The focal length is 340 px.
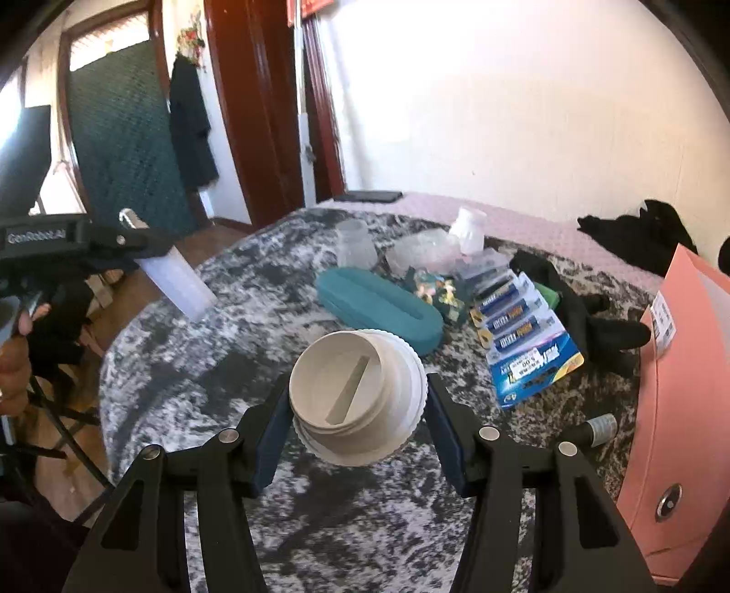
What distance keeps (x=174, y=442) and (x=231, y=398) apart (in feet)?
0.26

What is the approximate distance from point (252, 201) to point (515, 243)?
162.8 centimetres

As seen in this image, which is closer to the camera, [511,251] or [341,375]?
[341,375]

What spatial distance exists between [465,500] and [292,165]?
1868 millimetres

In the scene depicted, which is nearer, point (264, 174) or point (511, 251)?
point (511, 251)

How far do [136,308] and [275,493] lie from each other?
5.845 feet

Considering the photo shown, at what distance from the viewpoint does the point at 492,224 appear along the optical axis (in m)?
0.46

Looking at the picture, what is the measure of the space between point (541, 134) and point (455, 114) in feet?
0.72

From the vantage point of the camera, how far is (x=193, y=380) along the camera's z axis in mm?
271

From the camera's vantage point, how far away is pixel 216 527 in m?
0.04

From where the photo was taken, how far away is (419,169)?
71.1cm

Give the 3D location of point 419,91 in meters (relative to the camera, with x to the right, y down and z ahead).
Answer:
(0.163, -0.567, 0.558)

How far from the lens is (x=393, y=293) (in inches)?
11.33

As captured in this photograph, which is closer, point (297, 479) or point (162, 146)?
point (297, 479)

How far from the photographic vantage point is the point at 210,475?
50mm

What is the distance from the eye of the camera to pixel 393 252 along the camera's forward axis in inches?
15.03

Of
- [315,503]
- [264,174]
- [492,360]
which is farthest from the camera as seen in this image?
[264,174]

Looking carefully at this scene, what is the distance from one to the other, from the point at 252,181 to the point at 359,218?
134.2 centimetres

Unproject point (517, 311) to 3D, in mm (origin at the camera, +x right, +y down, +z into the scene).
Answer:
(157, 1, 245)

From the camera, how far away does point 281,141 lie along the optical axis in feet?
4.84

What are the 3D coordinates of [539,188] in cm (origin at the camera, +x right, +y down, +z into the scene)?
(42.0, -28.0, 50.7)

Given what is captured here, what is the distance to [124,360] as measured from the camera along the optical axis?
1.044 feet

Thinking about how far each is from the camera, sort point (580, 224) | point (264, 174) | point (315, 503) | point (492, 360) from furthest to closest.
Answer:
point (264, 174)
point (580, 224)
point (492, 360)
point (315, 503)
